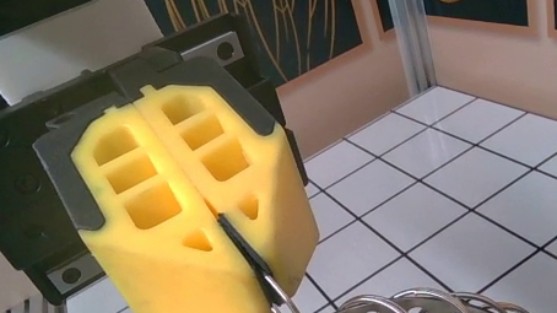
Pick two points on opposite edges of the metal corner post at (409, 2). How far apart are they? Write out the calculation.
Actual size ~ 5.4 cm
Endpoints: (390, 7), (422, 0)
Size in the image = sqrt((422 - 390)**2 + (7 - 0)**2) = 33 px
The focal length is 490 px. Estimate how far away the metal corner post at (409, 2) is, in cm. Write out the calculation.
Depth = focal length * actual size / size in the image = 490 * 5.4 / 33 = 80.2 cm
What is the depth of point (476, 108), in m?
0.746
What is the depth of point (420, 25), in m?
0.830
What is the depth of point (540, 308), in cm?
43.8
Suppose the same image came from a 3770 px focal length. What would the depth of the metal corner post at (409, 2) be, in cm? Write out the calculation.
Depth = focal length * actual size / size in the image = 3770 * 5.4 / 33 = 616.9 cm
